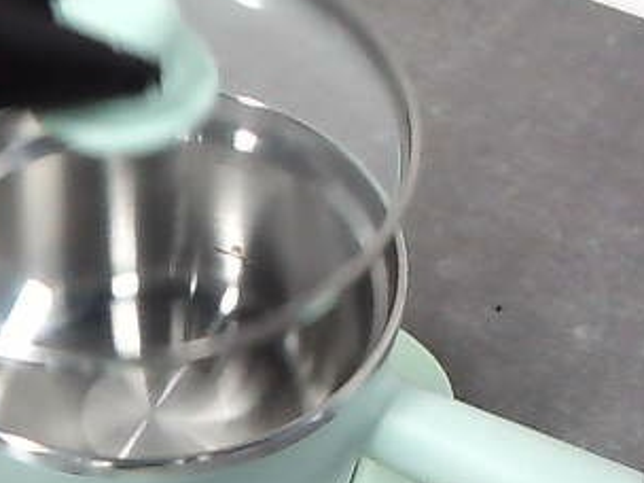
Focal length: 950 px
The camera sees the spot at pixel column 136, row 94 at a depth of 22.5 centimeters.
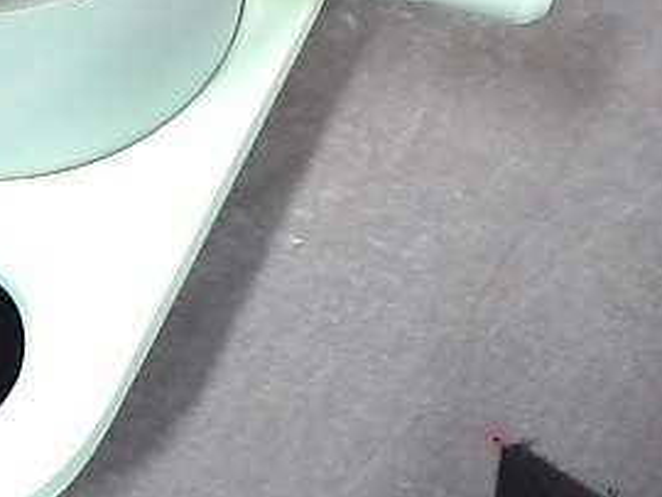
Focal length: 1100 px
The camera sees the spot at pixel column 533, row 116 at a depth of 41.4 centimeters.
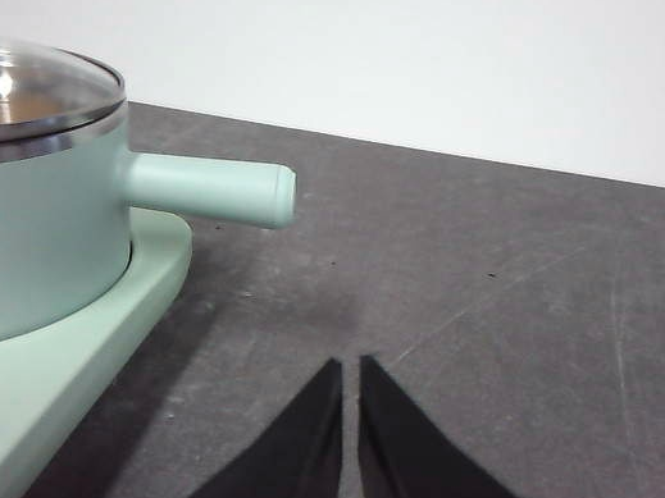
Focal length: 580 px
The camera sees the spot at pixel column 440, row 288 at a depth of 43.5 centimeters.
